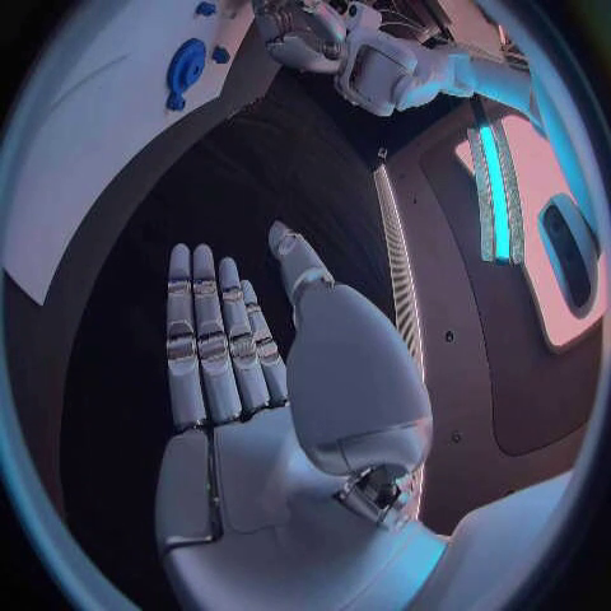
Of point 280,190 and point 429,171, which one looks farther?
point 429,171

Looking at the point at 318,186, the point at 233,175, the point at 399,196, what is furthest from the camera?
the point at 399,196

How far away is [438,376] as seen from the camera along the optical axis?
1069mm

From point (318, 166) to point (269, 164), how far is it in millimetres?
559

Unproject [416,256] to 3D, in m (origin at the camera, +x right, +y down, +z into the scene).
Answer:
(1.224, -0.413, 1.539)

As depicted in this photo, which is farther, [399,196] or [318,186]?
[399,196]

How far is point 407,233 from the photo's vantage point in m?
1.698

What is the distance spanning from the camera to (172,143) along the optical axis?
7.27 inches

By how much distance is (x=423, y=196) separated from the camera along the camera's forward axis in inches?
62.54

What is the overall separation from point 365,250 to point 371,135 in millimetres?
2066

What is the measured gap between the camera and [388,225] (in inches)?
70.68

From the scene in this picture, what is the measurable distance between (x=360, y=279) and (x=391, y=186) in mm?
1817

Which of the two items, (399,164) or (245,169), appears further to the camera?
(399,164)

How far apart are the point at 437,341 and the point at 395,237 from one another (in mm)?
1039

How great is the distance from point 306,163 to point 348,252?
65.1cm

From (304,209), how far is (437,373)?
1413 mm

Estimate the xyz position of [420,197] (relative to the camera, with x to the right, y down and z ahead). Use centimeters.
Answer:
(144.4, -103.6, 161.4)

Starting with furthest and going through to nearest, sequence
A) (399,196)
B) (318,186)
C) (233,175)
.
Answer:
(399,196)
(318,186)
(233,175)

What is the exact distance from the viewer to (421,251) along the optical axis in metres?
1.492

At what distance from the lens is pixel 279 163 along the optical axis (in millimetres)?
971

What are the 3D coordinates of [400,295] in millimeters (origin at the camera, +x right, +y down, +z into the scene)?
(915, -70, 1421)

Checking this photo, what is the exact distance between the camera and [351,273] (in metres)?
1.131

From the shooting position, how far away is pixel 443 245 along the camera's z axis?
4.203 feet
